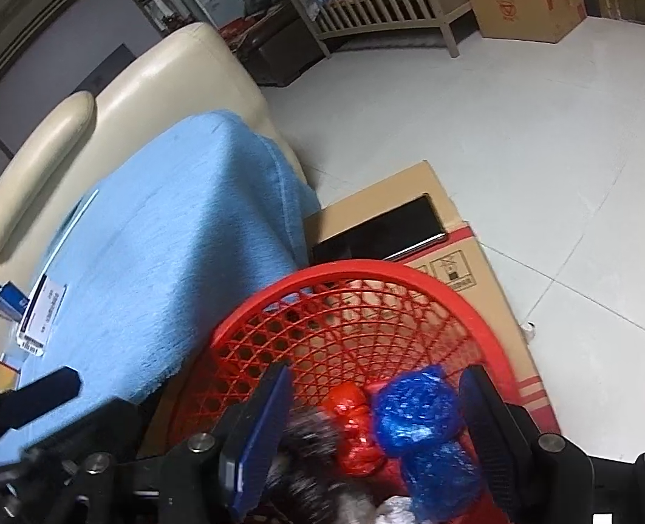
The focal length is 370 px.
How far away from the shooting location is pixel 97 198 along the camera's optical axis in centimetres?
73.4

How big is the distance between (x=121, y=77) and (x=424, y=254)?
0.914 meters

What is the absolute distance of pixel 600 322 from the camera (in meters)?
0.601

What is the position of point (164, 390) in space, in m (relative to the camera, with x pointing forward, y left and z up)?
(0.258, 0.124, -0.096)

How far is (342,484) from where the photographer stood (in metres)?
0.239

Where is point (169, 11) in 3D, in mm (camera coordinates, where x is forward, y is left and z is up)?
(3757, 2091, 3209)

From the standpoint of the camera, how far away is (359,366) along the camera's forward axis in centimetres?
32.0

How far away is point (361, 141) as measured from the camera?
149.3cm

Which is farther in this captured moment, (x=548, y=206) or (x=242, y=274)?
(x=548, y=206)

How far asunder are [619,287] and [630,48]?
1244mm

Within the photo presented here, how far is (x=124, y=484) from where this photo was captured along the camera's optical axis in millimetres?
67

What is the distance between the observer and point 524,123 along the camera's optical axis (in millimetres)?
1060

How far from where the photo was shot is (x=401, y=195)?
0.463m

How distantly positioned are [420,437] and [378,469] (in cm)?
7.0

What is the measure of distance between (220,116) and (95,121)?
53.9cm

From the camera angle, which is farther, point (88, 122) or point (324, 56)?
point (324, 56)

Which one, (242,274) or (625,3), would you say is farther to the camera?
(625,3)

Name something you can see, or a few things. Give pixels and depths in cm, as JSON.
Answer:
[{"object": "red basket", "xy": [342, 292], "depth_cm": 26.9}]
